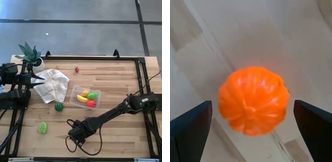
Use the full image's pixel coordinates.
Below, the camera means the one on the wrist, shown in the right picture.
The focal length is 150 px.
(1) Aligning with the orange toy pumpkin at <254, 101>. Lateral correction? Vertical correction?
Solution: Left 0.2 centimetres / up 1.1 centimetres
